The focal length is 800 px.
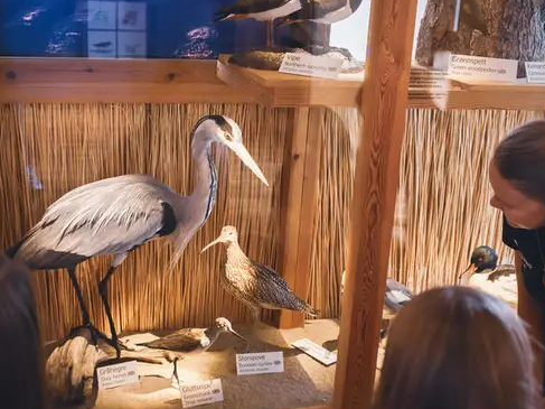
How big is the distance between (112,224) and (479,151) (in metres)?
1.13

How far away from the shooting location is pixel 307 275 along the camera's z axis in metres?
2.41

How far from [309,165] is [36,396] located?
1391 millimetres

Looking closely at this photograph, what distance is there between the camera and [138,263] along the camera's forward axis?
228 cm

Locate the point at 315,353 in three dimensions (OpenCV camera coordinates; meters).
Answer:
(0.13, 0.44, 2.35)

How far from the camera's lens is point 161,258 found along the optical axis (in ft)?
7.54

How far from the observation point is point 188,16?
2070mm

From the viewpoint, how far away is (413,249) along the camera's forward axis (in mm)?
2428

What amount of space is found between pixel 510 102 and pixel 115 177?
1.06 metres

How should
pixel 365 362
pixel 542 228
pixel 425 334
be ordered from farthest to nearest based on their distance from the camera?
1. pixel 365 362
2. pixel 542 228
3. pixel 425 334

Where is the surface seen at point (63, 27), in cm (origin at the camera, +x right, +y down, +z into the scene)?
(-50, -42, 195)

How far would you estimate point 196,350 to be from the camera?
2305mm

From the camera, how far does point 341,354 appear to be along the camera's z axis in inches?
85.4

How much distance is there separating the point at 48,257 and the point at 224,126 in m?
0.57

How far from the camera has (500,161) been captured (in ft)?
5.47

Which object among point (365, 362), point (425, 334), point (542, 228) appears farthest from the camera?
point (365, 362)

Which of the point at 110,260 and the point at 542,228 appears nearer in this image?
the point at 542,228

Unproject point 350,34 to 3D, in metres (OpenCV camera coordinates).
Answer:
(0.20, -0.42, 2.01)

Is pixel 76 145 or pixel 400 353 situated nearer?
pixel 400 353

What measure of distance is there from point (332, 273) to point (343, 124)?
50 centimetres

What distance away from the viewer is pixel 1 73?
190cm

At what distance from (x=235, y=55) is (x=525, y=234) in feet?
2.78

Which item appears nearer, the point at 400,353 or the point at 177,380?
the point at 400,353
